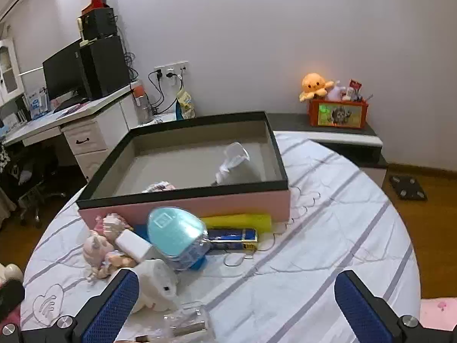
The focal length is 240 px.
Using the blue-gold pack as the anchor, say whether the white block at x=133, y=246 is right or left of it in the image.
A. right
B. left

B

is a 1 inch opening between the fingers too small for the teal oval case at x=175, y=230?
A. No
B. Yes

B

